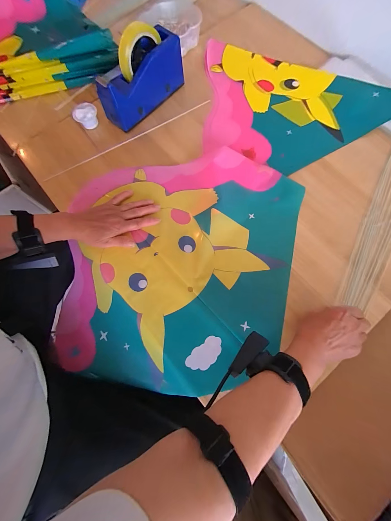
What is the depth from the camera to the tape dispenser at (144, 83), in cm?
45.2
